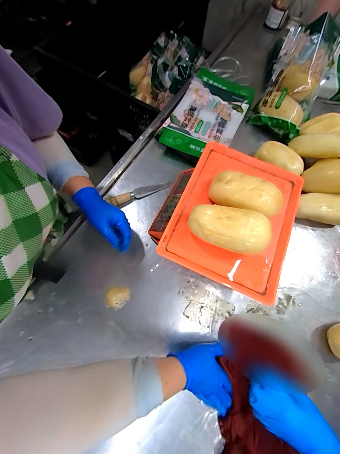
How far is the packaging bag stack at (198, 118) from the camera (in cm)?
58.9
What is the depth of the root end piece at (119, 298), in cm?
42.5
